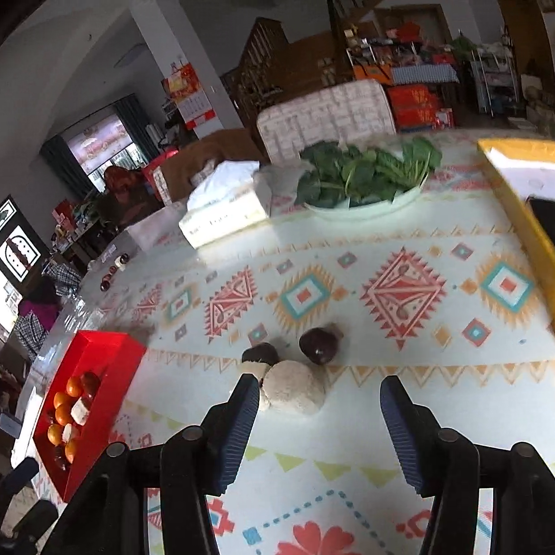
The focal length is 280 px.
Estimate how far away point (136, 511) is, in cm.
4.6
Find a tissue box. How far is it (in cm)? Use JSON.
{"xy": [246, 205], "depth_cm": 36.6}
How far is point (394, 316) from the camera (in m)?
0.21
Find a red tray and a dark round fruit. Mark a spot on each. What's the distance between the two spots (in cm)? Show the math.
Red tray: at (121, 348), depth ~ 26.3 cm
Dark round fruit: at (318, 344), depth ~ 19.1 cm
Offset across the image ~ 23.3 cm
Depth offset = 26.3 - 19.1 = 7.2 cm
Total distance = sqrt(offset across the image**2 + depth offset**2) = sqrt(23.3**2 + 7.2**2) = 24.4 cm
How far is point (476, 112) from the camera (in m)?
2.39
